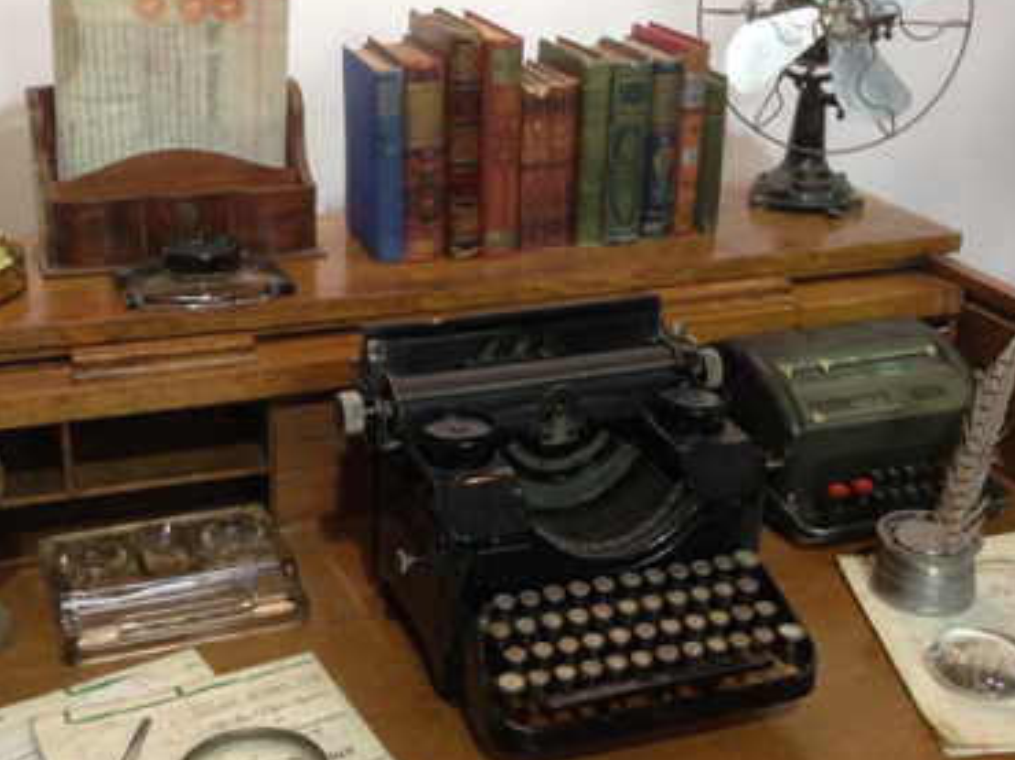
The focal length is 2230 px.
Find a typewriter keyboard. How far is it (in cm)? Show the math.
Position in the image: (635, 651)
Edge pixels: (467, 684), (802, 626)
Size in the image = √((802 − 467)² + (684 − 626)²) = 340 px
Physical size ≈ 26.9 cm
Depth = focal length × physical size ÷ size in the image = 2230 × 26.9 ÷ 340 = 176.4 cm
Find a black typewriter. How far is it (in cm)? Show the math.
Position in the image: (569, 522)
Edge pixels: (415, 325), (717, 714)
Size in the image = √((717 − 415)² + (714 − 325)²) = 492 px
Physical size ≈ 40.8 cm
Depth = focal length × physical size ÷ size in the image = 2230 × 40.8 ÷ 492 = 184.9 cm
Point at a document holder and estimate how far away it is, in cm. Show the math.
Position in the image: (171, 198)
Edge pixels: (39, 201), (316, 196)
Size in the image = √((316 − 39)² + (201 − 196)²) = 277 px
Physical size ≈ 25.5 cm
Depth = focal length × physical size ÷ size in the image = 2230 × 25.5 ÷ 277 = 205.3 cm
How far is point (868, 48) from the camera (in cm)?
223.0
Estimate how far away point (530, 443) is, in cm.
195.2
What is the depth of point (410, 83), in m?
2.059
